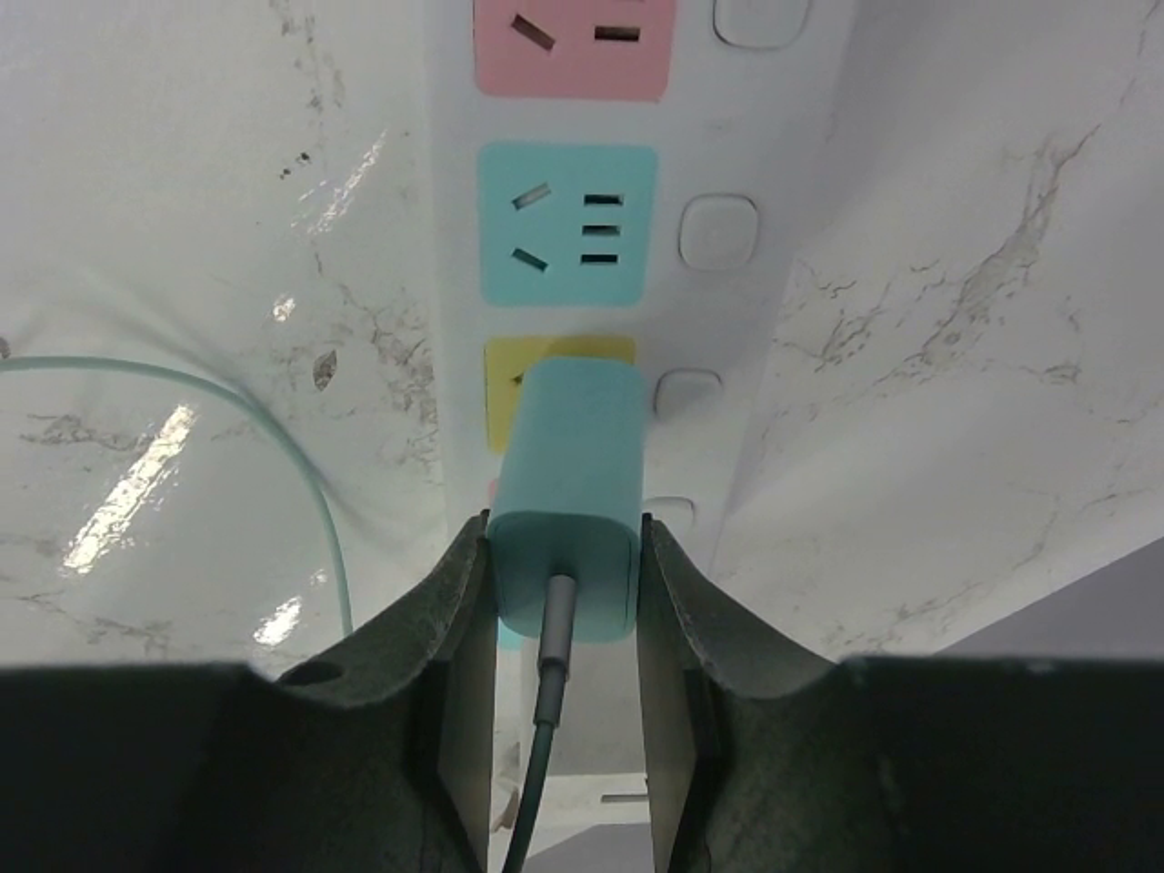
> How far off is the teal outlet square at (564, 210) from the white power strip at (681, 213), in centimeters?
2.4 centimeters
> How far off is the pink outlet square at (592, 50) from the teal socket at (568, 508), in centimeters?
8.0 centimeters
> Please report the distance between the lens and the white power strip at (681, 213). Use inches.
5.7 inches
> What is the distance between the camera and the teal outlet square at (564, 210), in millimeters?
140 millimeters
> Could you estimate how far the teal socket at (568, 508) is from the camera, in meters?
0.127 meters
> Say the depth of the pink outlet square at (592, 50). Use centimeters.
12.2 centimeters
